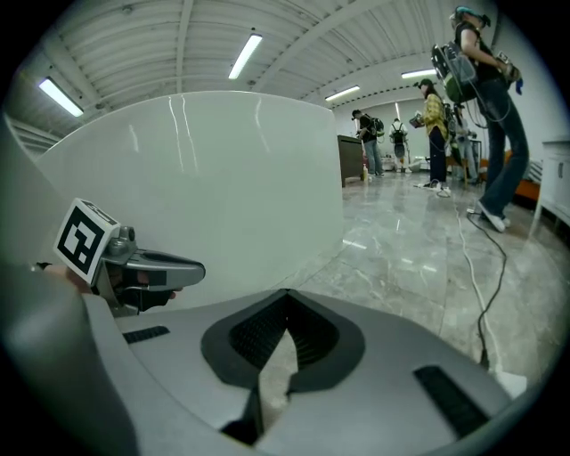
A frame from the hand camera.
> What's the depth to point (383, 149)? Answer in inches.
about 131.5 inches
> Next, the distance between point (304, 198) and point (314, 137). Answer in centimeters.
about 20.8 centimeters
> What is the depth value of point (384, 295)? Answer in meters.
about 0.300 meters
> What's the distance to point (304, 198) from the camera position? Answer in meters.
about 0.416 meters
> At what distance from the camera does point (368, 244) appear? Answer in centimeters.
about 53.1 centimeters
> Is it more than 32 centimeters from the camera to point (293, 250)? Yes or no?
yes
